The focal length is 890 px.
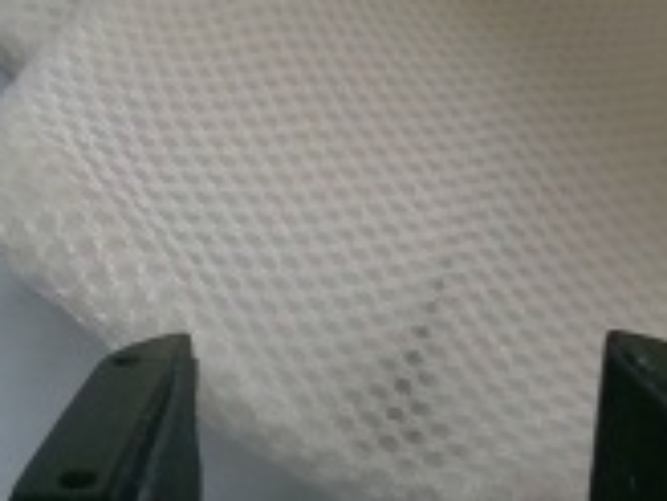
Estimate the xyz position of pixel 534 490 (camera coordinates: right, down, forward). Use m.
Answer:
(0.031, 0.037, 0.135)

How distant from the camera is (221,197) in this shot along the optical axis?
13.9 centimetres

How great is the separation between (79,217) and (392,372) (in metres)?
0.051

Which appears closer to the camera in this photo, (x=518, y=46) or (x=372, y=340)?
(x=372, y=340)

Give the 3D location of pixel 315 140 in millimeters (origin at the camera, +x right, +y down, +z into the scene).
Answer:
(-3, -18, 153)

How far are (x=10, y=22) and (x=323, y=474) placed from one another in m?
0.105

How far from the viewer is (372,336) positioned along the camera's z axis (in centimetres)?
13.4

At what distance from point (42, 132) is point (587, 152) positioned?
9.8 cm

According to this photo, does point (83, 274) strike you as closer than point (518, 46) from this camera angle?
Yes

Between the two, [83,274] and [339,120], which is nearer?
[83,274]

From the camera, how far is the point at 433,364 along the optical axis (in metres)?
0.136

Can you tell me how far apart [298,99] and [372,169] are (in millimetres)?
18

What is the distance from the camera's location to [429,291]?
14.1 cm

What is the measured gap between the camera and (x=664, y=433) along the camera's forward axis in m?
0.083

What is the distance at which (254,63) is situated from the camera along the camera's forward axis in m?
0.158

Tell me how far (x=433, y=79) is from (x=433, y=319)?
0.054 metres

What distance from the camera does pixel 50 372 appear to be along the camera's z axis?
151 millimetres

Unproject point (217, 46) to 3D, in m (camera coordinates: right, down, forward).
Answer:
(-0.020, -0.035, 0.157)

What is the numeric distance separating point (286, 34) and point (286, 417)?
73mm

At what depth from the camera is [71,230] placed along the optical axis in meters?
0.123

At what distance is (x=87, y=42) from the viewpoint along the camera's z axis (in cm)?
14.7
